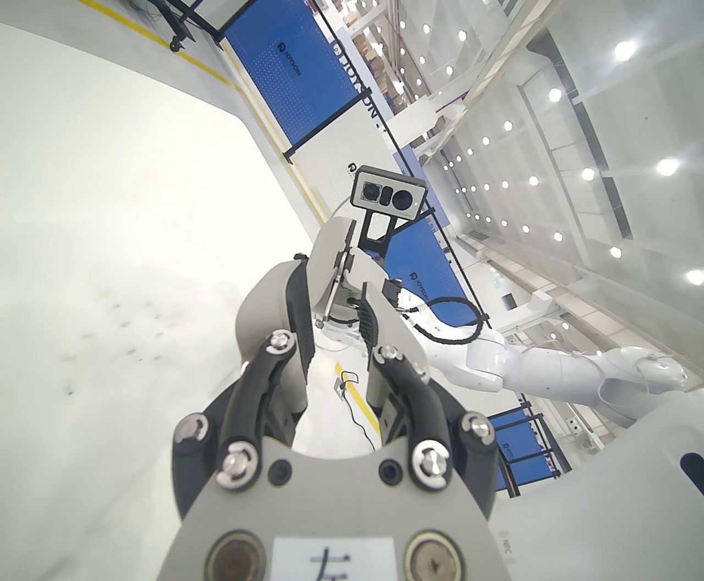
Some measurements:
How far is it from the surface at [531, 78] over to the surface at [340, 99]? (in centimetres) approx 499.1 cm
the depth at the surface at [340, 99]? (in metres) Close to 2.709 m.
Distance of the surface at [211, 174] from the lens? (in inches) I'd estimate 16.9 in.
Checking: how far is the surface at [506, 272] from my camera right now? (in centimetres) Close to 678.8 cm.
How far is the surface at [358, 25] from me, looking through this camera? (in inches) The depth is 223.7 in.
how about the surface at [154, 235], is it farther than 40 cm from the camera Nope
